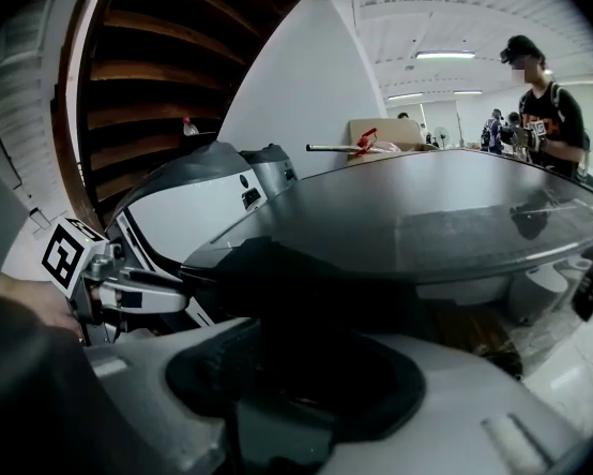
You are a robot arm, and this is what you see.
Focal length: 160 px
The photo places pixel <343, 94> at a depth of 1.060 m.
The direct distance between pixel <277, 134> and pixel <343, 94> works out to 0.669 m.
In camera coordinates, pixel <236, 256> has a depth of 0.142 m.
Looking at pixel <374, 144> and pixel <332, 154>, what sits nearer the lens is pixel <374, 144>.
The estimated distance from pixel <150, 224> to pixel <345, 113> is 1.520 m.
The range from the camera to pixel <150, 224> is 0.371 m.
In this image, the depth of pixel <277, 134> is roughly 1.347 m.
